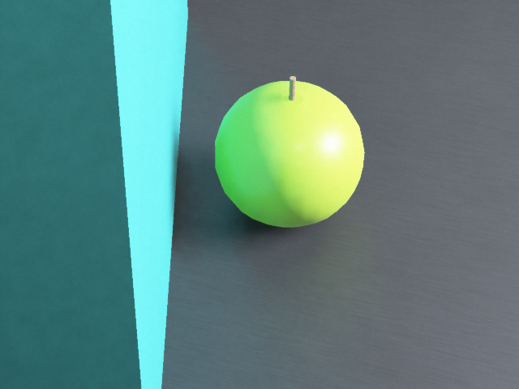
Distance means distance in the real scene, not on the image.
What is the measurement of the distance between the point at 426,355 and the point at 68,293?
171 mm

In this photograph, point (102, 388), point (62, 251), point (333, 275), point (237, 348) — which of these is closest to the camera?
point (62, 251)

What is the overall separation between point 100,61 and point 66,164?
31mm

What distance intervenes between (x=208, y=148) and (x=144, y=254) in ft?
0.60

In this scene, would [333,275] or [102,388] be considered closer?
[102,388]

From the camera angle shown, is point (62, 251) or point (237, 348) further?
point (237, 348)

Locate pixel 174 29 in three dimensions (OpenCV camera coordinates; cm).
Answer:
(-3.6, -6.9, 45.9)

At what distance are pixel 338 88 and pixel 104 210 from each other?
11.21 inches

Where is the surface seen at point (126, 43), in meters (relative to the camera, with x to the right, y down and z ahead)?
(-0.031, -0.036, 0.258)

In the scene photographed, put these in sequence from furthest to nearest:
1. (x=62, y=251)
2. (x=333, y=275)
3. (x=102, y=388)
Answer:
(x=333, y=275), (x=102, y=388), (x=62, y=251)

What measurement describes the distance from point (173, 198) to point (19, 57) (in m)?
0.23

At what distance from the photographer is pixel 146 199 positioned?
0.32 meters

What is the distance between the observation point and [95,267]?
278mm

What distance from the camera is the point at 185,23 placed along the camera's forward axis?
552 millimetres

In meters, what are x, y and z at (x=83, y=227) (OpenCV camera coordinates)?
(-0.043, 0.008, 0.268)

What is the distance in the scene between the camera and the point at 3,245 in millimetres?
272

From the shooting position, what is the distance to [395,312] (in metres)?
0.42

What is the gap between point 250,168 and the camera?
1.394 ft

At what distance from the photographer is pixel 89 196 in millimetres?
261

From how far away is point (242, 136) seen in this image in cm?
42.7

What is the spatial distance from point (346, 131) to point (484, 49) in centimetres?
16.1

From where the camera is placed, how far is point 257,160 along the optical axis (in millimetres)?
423
